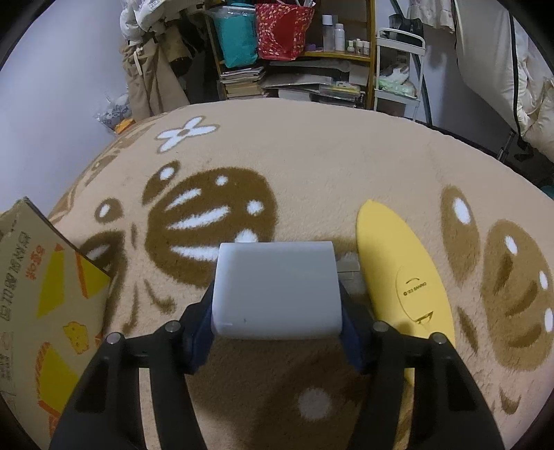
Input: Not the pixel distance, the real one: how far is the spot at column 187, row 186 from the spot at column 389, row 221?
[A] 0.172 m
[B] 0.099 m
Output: [A] 0.172 m
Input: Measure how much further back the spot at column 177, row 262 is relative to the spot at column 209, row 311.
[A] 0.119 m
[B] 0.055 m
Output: [B] 0.055 m
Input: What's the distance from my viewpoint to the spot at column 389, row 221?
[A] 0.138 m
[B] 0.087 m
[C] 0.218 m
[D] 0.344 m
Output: [A] 0.138 m
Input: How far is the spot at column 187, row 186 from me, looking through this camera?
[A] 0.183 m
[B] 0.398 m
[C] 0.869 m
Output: [A] 0.183 m
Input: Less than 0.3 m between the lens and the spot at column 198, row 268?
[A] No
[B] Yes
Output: [B] Yes
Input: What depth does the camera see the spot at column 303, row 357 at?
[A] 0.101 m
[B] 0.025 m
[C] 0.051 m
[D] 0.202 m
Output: [A] 0.101 m
